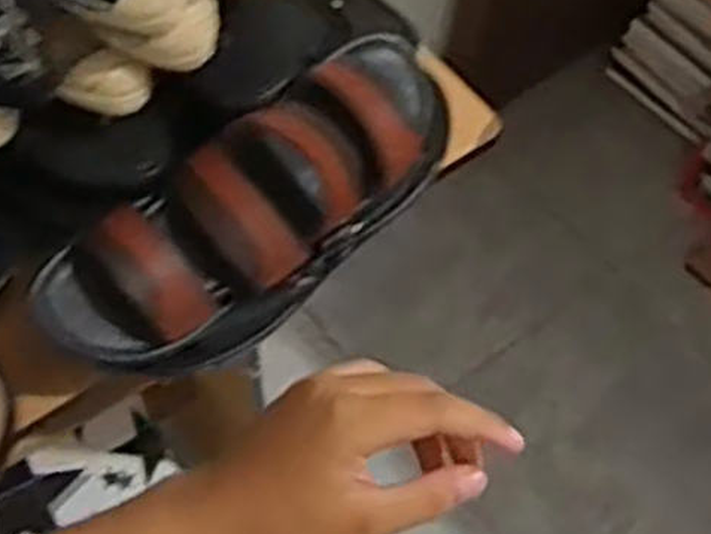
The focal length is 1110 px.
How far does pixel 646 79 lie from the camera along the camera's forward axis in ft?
5.816

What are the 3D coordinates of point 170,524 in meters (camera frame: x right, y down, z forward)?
(-0.077, 0.107, 0.454)

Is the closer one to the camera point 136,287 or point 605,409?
point 136,287

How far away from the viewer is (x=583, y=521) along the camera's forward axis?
1.462 meters

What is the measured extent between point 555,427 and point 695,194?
456mm

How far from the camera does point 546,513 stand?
1.467 m

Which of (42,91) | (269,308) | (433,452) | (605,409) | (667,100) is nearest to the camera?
(433,452)

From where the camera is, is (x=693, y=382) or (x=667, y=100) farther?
(x=667, y=100)

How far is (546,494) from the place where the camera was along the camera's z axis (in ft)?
4.845

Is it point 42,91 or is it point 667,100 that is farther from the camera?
point 667,100

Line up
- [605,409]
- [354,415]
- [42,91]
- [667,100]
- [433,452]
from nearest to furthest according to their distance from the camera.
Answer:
[354,415]
[433,452]
[42,91]
[605,409]
[667,100]

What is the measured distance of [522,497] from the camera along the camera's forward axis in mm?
1477

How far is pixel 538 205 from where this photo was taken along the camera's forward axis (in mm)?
1843

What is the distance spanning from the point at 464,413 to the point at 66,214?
0.401 metres

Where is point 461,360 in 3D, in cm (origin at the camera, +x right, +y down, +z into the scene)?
(14.3, 13.0, 156.8)

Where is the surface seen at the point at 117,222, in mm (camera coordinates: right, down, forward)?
(-156, -29, 711)

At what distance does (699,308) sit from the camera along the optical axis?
1713mm

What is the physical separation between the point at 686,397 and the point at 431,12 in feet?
1.990

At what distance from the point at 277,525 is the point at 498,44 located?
49.84 inches

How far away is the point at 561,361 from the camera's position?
5.118 feet

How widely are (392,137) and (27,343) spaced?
28.8 centimetres

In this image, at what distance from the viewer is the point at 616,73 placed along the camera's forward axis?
178.6 cm

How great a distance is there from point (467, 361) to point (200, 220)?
90.7cm
